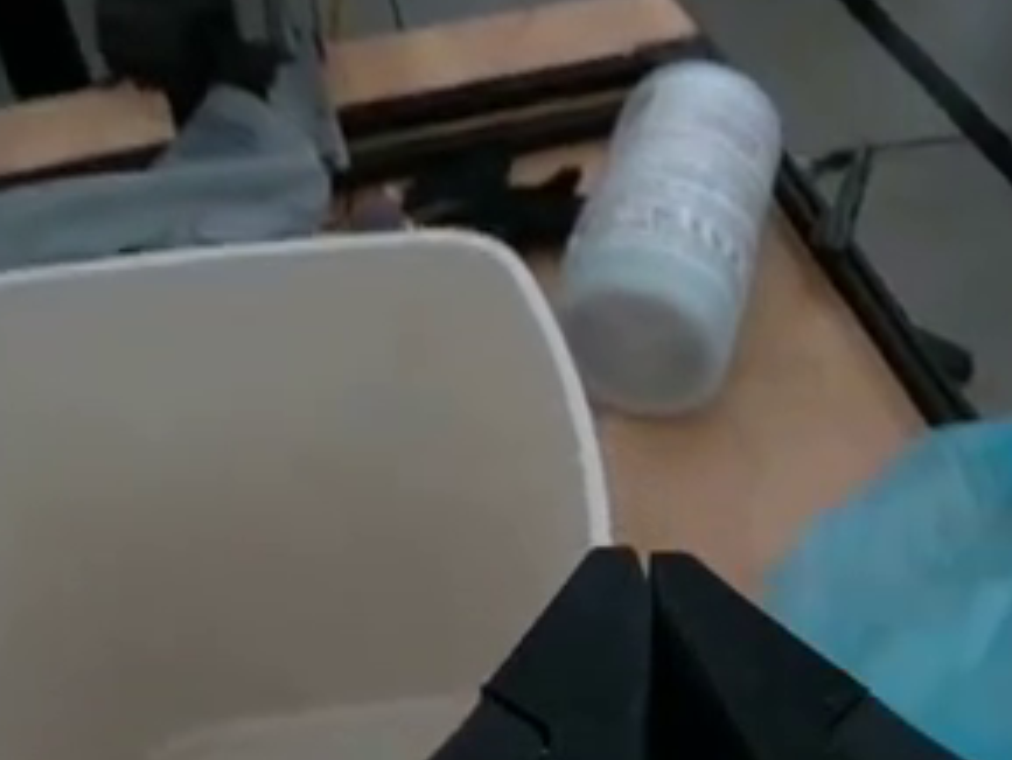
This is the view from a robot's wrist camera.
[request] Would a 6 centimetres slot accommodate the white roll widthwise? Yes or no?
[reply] no
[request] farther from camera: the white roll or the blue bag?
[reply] the white roll
